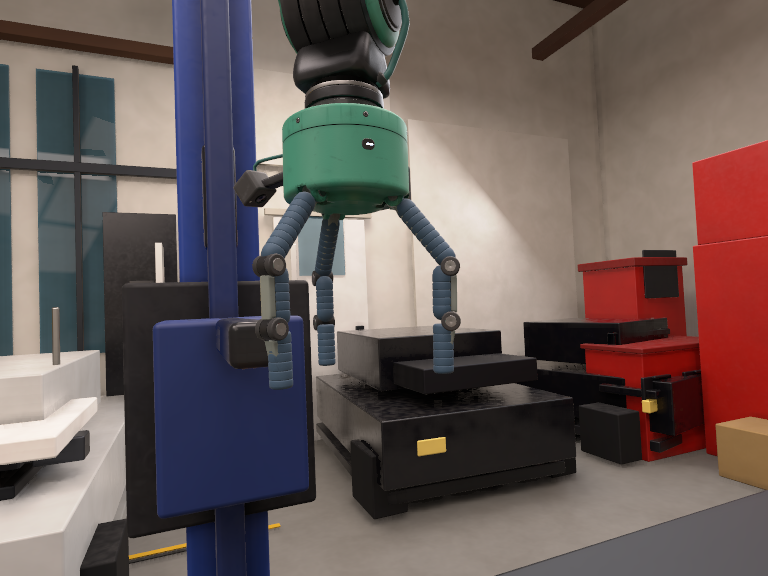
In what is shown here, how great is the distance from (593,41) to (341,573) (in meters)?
6.743

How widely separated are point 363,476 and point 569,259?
13.325 ft

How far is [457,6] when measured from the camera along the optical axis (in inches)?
212.66

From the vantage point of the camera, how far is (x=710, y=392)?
356.9 centimetres

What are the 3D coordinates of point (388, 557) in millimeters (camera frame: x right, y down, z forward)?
(22, 1327, 2323)

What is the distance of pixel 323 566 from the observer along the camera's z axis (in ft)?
7.437

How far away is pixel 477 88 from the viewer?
545.2 cm

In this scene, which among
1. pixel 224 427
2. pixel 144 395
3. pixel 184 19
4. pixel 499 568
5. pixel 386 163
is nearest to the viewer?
pixel 386 163

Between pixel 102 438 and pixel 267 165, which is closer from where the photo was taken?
pixel 102 438

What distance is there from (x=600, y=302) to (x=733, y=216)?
148.5cm

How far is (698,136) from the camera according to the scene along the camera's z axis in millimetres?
4965

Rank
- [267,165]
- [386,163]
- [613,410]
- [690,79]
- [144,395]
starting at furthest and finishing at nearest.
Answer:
[690,79], [267,165], [613,410], [144,395], [386,163]

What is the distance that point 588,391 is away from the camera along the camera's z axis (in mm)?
3901

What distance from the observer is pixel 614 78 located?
590.7 cm

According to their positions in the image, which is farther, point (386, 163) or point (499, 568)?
point (499, 568)

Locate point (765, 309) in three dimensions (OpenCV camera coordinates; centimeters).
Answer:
(260.1, 14.7, 321.6)

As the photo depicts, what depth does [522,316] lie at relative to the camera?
17.863 ft

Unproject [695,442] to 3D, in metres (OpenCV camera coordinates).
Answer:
(2.432, 1.206, 3.684)

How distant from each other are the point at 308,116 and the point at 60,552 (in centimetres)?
170.8

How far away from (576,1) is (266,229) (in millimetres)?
4972

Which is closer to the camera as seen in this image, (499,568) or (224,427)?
(224,427)

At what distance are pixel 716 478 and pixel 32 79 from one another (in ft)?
19.209

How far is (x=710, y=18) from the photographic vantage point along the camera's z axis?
15.826 feet
